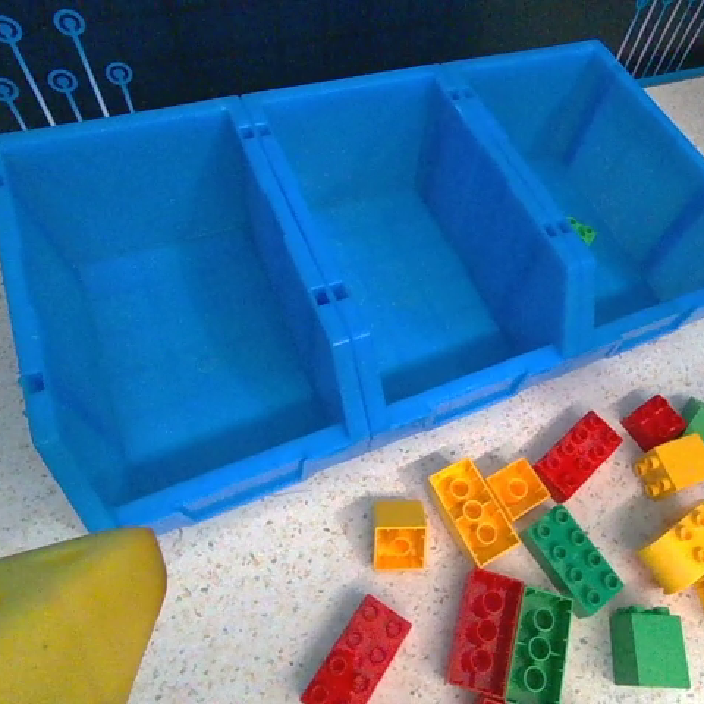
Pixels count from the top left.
Query: Which of the red lego seen at (349, 675) or the yellow lego seen at (480, 524) would come nearer the other if slid leftward in the camera's view?
1. the yellow lego 2. the red lego
Result: 1
Query: I want a half-size crop that excludes the yellow lego seen at (480, 524). Which half do I discard, left or right?
1. left 2. right
Result: 2
Query: If a horizontal line swept up the image from its bottom edge, which would it touch first, the red lego seen at (349, 675) or the yellow lego seen at (480, 524)?
1. the red lego 2. the yellow lego
Result: 1
Query: Which edge should a side-to-side scan start from, left or right, if the red lego seen at (349, 675) is meant to come ahead of the yellow brick seen at (518, 490)?
1. left 2. right
Result: 1
